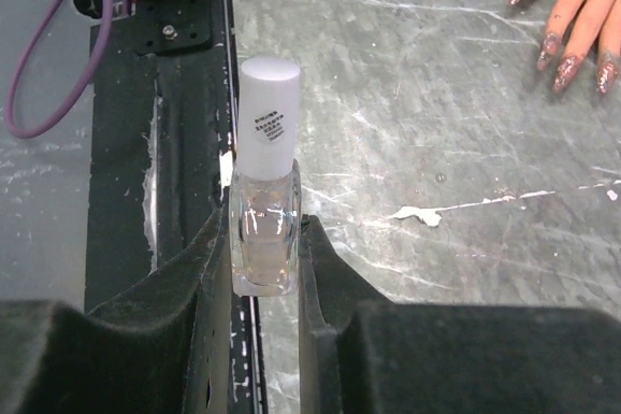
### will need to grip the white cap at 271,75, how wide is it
1.5 cm.

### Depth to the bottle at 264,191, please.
12.7 cm.

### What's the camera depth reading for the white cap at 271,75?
11.4 cm.

